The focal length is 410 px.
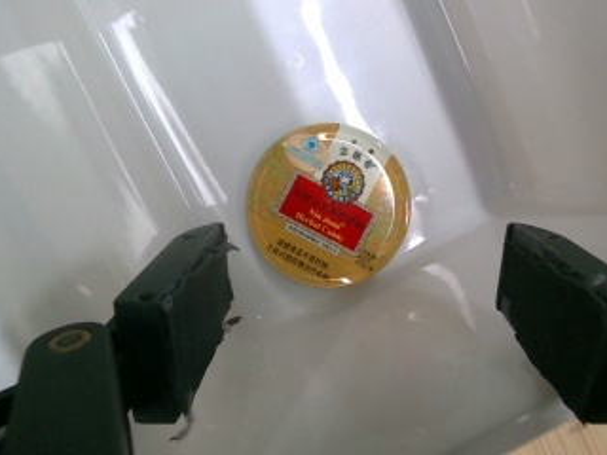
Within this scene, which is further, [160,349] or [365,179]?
[365,179]

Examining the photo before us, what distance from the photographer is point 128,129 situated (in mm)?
192

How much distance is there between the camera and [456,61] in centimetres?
19.4

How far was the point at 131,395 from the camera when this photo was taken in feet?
0.24

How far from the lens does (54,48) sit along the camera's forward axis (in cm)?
17.9

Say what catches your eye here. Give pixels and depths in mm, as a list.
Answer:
- round gold tin [329, 203]: 174 mm

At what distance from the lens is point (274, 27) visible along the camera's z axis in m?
0.19

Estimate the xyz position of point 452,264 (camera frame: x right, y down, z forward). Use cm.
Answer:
(6.9, 1.7, 18.7)

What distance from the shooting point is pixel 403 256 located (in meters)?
0.20

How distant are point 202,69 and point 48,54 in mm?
61

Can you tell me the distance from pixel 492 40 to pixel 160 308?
0.648ft

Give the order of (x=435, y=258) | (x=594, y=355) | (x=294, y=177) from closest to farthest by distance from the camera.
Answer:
(x=594, y=355)
(x=294, y=177)
(x=435, y=258)

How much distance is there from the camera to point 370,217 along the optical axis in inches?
6.89

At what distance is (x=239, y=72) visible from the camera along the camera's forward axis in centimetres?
19.1

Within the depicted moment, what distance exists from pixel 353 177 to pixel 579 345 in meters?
0.12

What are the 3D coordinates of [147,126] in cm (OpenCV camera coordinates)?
(-7.1, -4.6, 19.2)

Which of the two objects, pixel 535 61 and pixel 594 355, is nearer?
pixel 594 355

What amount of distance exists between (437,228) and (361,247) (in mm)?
49
